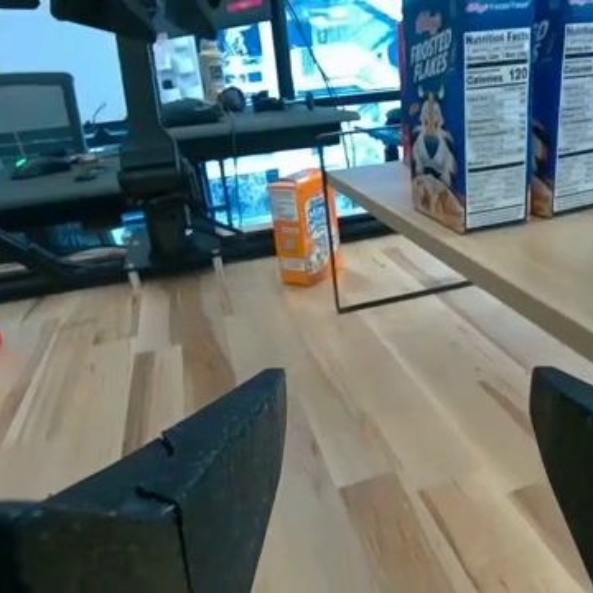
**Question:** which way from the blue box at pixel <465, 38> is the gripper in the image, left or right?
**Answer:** left

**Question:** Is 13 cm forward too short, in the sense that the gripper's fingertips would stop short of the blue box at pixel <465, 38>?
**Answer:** yes

